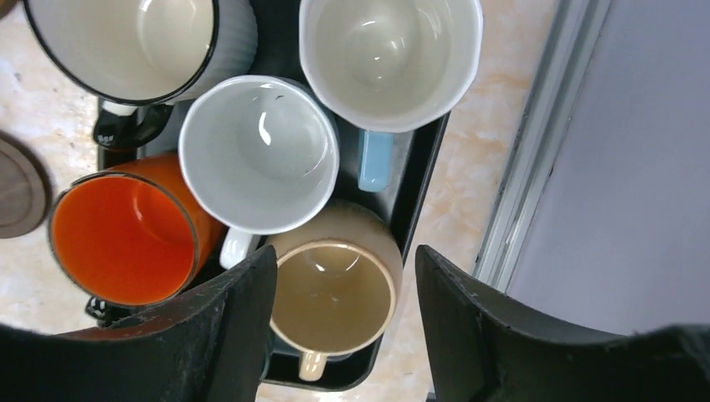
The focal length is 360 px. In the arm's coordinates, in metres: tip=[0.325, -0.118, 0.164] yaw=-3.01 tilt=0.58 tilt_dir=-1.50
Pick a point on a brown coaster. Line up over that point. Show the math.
Brown coaster: pixel (25, 192)
Spot straight below the gripper: (340, 175)
Error right in the picture ~ -0.252 m
Error up in the picture ~ -0.014 m
Picture right, in the arm's axes = (cos(yaw), sin(yaw)) = (cos(-3.01), sin(-3.01)) = (-0.991, -0.131)
Picture up, in the arm's axes = (-sin(yaw), cos(yaw)) = (0.131, -0.991)
Move = error right * picture right + error up * picture up = -0.252 * (-0.991, -0.131) + (-0.014) * (0.131, -0.991) = (0.248, 0.047) m
Goal = tip + move = (0.325, -0.118) + (0.248, 0.047) = (0.573, -0.071) m
Distance to move = sqrt(0.248**2 + 0.047**2) = 0.252 m
Lined up to begin with (within 0.02 m)? 0.252 >= 0.02, so no
